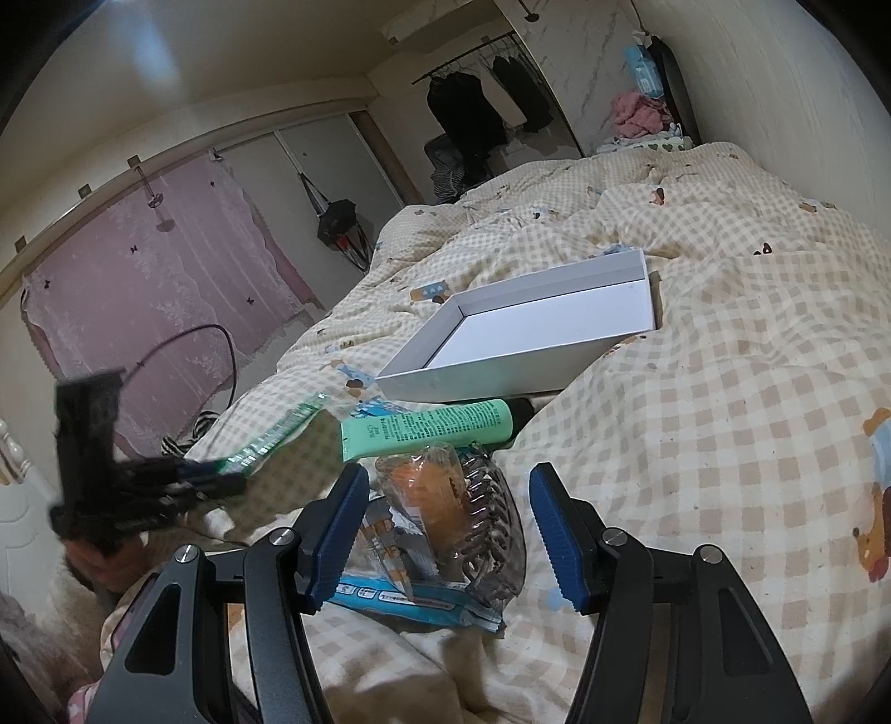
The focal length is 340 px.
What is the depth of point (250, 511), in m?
0.222
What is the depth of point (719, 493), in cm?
8.0
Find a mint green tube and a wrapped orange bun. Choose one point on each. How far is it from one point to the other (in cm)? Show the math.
Mint green tube: pixel (429, 429), depth ≈ 24.3 cm
Wrapped orange bun: pixel (429, 490), depth ≈ 18.2 cm
Gap across the image ≈ 2.6 cm
Depth gap = 24.3 - 18.2 = 6.1 cm
Total distance = √(gap across the image² + depth gap²) = √(2.6² + 6.1²) = 6.6 cm
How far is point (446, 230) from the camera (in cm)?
103.0
